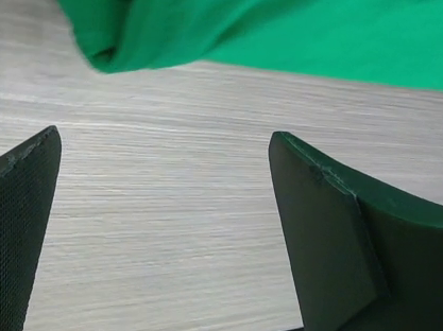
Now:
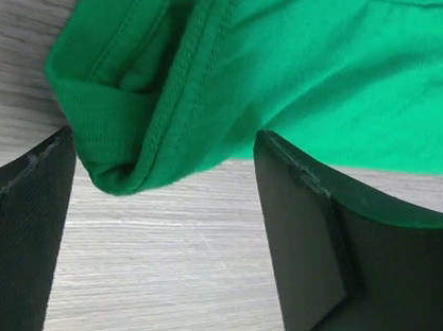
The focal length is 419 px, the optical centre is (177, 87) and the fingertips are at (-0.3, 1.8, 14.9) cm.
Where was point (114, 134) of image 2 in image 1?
[101, 26]
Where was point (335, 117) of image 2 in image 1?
[300, 23]
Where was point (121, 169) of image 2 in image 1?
[107, 53]
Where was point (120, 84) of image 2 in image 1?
out of view
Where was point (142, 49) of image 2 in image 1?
out of view
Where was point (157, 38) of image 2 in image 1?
out of view
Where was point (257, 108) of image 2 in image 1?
[221, 9]
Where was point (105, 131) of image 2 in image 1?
[95, 24]
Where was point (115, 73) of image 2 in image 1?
out of view
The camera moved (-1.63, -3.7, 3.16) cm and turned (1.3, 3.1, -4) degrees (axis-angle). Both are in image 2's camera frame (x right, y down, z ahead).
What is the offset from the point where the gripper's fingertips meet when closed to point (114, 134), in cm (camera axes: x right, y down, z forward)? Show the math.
In image 1: (101, 26)
Lens distortion: small
Corrected for the turn = (101, 26) rotated by (-1.3, -3.1, 4) degrees = (82, 29)
Disparity in y = 29 - 134 = -105 px
Pixels from centre = 29 - 87 = -58 px
Depth = (focal length × move down - pixels from centre × move ahead) / disparity = (419 × (-3.7) - (-58) × 3.16) / (-105) = (-1550.3 - (-183.28)) / (-105) = -1367.02 / (-105) = 13.0 cm
Right of the camera = (x - centre x) × depth / focal length = (114 - 177) × 13.0 / 419 = -2.0 cm
Down from the camera = (y - centre y) × depth / focal length = (134 - 87) × 13.0 / 419 = 1.5 cm
Offset = (right, down, depth) - fingertips = (-2.0, 1.5, 13.0) - (-0.3, 1.8, 14.9) = (-1.7, -0.3, -1.9) cm
Would the fingertips close on that exact spot? maybe
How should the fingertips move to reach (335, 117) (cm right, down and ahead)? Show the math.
In image 1: (300, 23)
Lens distortion: small
Corrected for the turn = (300, 23) rotated by (-1.3, -3.1, 4) degrees = (279, 41)
Disparity in y = 41 - 117 = -76 px
Pixels from centre = 41 - 87 = -46 px
Depth = (focal length × move down - pixels from centre × move ahead) / disparity = (419 × (-3.7) - (-46) × 3.16) / (-76) = (-1550.3 - (-145.36)) / (-76) = -1404.94 / (-76) = 18.5 cm
Right of the camera = (x - centre x) × depth / focal length = (335 - 177) × 18.5 / 419 = 7.0 cm
Down from the camera = (y - centre y) × depth / focal length = (117 - 87) × 18.5 / 419 = 1.3 cm
Offset = (right, down, depth) - fingertips = (7.0, 1.3, 18.5) - (-0.3, 1.8, 14.9) = (7.3, -0.5, 3.6) cm
Would the fingertips close on that exact spot? no
